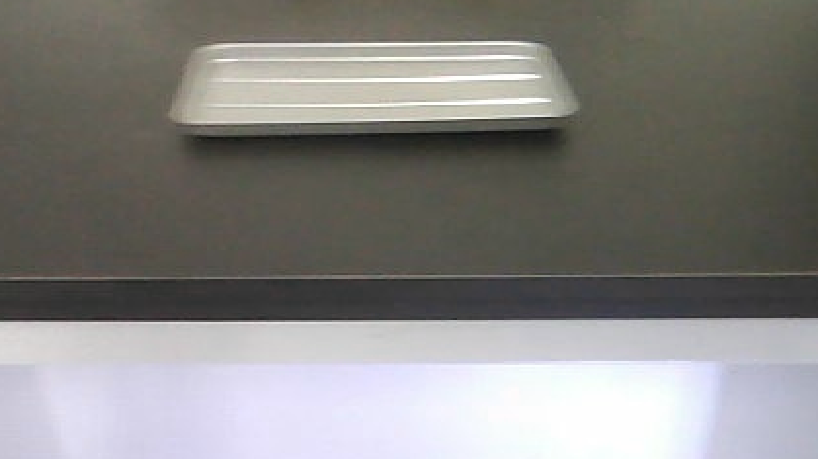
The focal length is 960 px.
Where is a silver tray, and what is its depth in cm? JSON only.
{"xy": [313, 84], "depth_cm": 61.2}
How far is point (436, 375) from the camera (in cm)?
90.7
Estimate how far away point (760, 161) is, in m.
0.518
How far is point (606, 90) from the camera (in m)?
0.606
